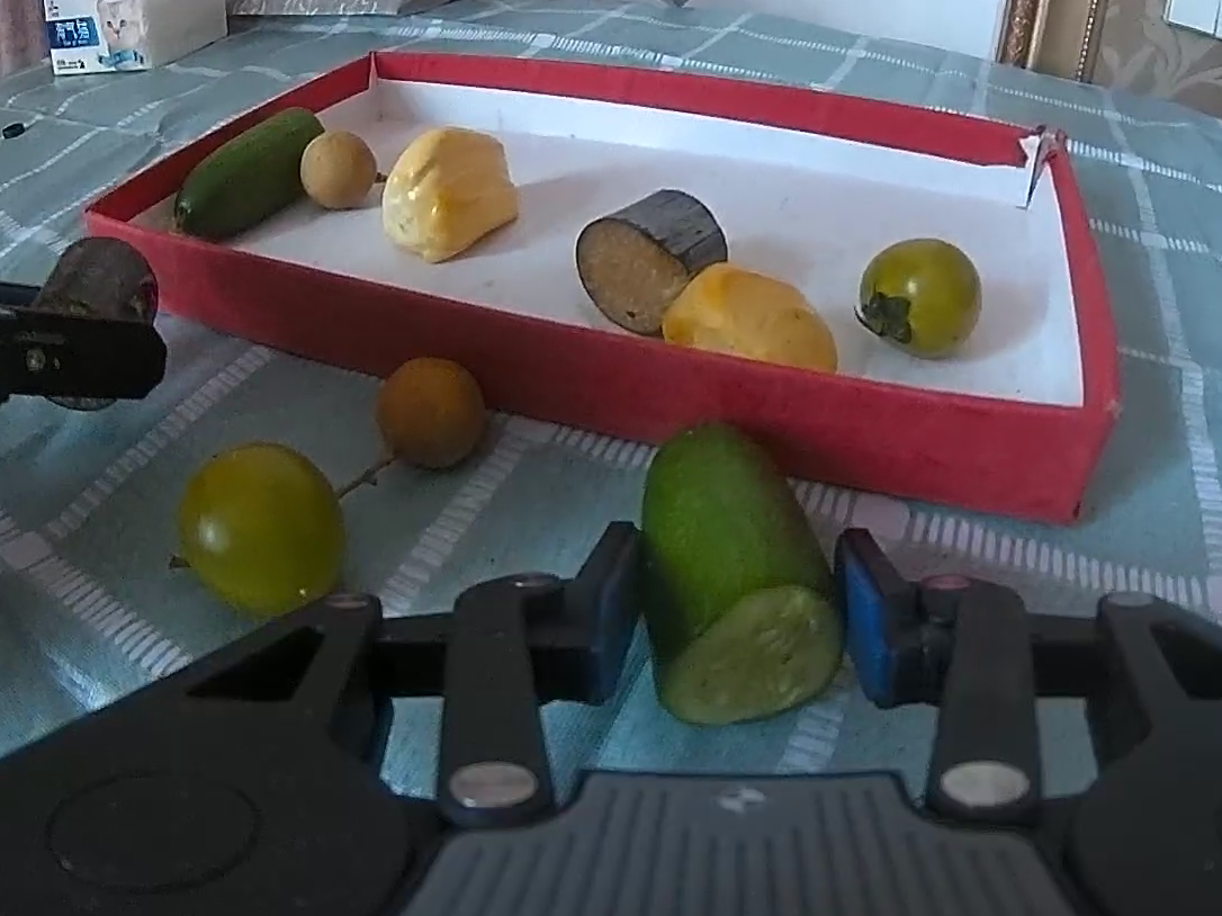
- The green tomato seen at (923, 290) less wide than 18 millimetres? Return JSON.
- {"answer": false}
